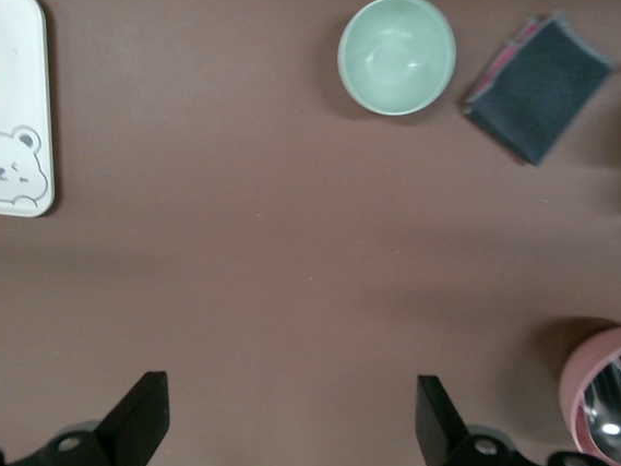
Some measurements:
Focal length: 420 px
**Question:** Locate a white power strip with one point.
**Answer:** This image doesn't seem to have a white power strip in it.

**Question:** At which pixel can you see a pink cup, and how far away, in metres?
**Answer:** x=587, y=368, 0.487 meters

